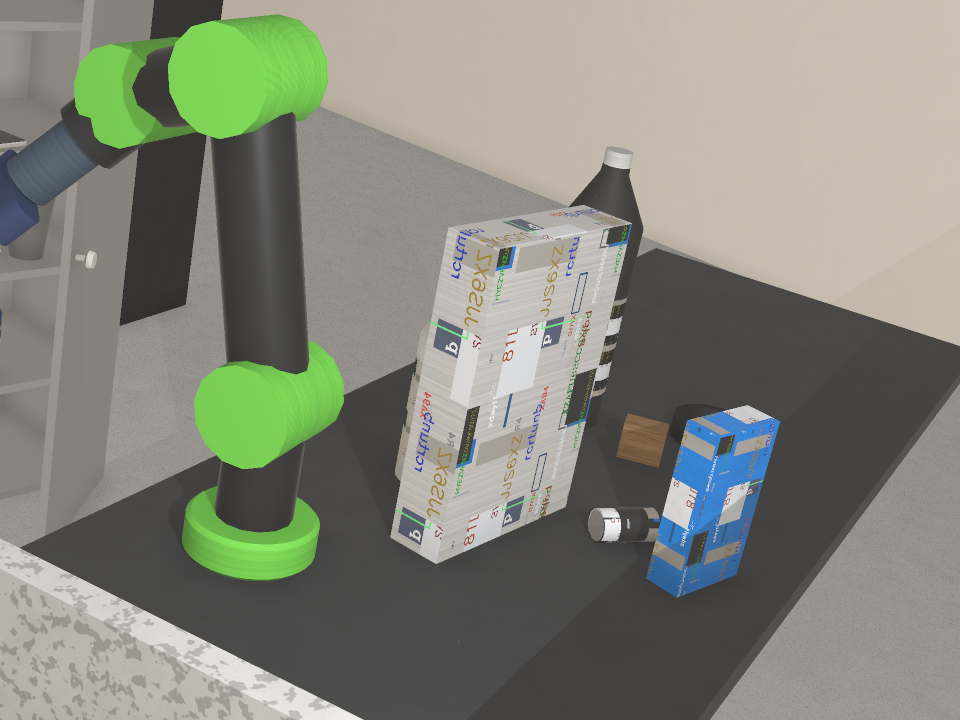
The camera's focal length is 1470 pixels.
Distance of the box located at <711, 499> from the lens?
1.30 m
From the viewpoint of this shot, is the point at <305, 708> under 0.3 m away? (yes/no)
no
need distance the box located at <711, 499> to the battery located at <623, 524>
0.12 m
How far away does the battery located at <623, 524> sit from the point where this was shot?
1.39 m
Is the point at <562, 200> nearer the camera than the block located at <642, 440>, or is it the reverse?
the block located at <642, 440>
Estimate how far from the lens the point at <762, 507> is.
1.54 m
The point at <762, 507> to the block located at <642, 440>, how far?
0.15 m
